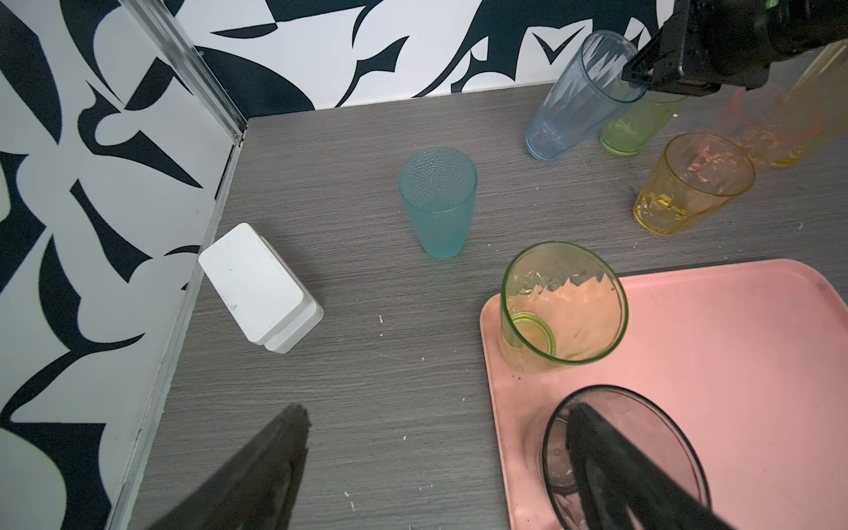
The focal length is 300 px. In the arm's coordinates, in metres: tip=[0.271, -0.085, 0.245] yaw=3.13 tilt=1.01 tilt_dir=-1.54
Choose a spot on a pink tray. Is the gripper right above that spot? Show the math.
Pink tray: at (731, 350)
Going straight down, the gripper lands at: (450, 436)
Gap right in the picture ≈ 0.296 m
Gap up in the picture ≈ 0.068 m
Picture right, in the arm's axes = (cos(yaw), sin(yaw)) = (cos(3.13), sin(3.13)) = (-1.000, 0.012)
Picture up, in the arm's axes = (-sin(yaw), cos(yaw)) = (-0.012, -1.000)
Move = gap right × picture right + gap up × picture up = 0.296 × (-1.000, 0.012) + 0.068 × (-0.012, -1.000) = (-0.297, -0.064) m
Goal = tip + move = (0.271, -0.085) + (-0.297, -0.064) = (-0.026, -0.149) m
Distance to move = √((-0.297)² + (-0.064)²) = 0.304 m
Lined up (within 0.02 m)? 0.304 ≥ 0.02, so no
